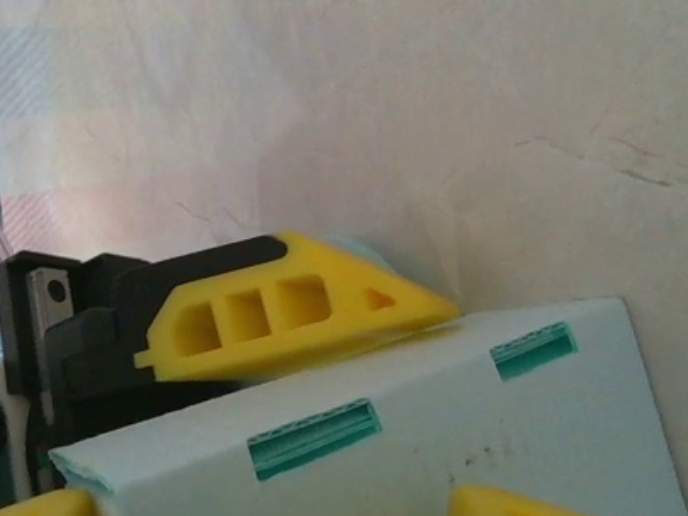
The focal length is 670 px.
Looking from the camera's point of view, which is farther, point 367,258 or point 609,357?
point 367,258

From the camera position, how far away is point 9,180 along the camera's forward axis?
53.3 centimetres

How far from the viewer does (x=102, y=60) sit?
31.5cm

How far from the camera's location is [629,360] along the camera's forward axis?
0.424ft

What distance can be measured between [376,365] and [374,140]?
7.9 cm

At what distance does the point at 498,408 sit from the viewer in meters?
0.108

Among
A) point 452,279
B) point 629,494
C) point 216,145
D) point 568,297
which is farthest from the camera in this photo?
point 216,145

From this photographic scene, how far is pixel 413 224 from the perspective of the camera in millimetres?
172

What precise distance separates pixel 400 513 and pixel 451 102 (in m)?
0.095

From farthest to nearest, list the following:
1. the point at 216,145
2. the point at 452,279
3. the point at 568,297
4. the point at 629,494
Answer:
the point at 216,145 → the point at 452,279 → the point at 568,297 → the point at 629,494

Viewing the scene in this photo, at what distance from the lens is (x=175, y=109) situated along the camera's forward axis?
264 millimetres

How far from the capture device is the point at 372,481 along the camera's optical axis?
0.092m

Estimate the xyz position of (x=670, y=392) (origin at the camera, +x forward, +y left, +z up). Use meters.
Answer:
(0.129, -0.059, -0.025)

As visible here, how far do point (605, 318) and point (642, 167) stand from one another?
0.091 ft

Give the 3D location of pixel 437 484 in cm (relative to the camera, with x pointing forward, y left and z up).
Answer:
(9.8, -1.3, -3.3)

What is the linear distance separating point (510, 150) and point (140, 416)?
3.98 inches

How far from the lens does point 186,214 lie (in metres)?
0.275

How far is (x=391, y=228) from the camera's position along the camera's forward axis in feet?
0.584

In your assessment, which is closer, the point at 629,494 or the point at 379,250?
the point at 629,494

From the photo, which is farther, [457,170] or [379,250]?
[379,250]

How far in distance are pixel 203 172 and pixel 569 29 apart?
0.519ft

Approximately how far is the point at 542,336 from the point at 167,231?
21.0 cm

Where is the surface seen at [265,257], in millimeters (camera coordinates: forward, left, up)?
(142, 17, 0)
